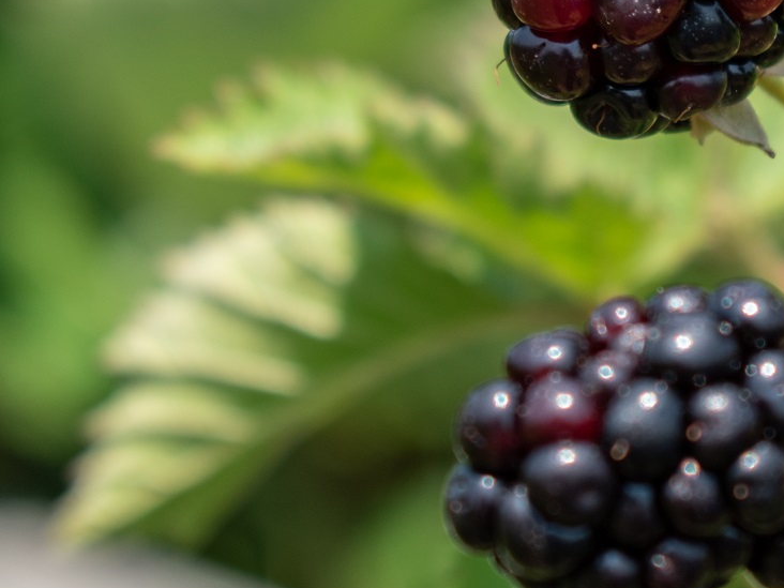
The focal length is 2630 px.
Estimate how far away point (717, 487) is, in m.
0.128
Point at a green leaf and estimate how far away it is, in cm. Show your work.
Pixel: (418, 172)
Edge pixels: (186, 117), (662, 241)
Size in the image = √((662 − 186)² + (241 − 117)²) = 492 px
Real size ≈ 3.2 cm
Distance from the camera = focal length × real size ÷ size in the image = 2630 × 3.2 ÷ 492 = 17.1 cm
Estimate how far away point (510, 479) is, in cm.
13.2
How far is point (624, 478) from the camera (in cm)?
12.9
